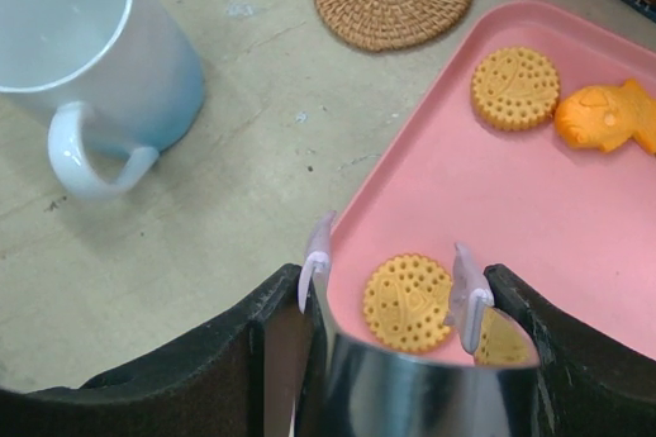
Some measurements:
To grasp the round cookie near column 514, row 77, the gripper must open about 46 millimetres.
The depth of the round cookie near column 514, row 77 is 295 millimetres.
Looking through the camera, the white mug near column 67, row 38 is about 287 millimetres away.
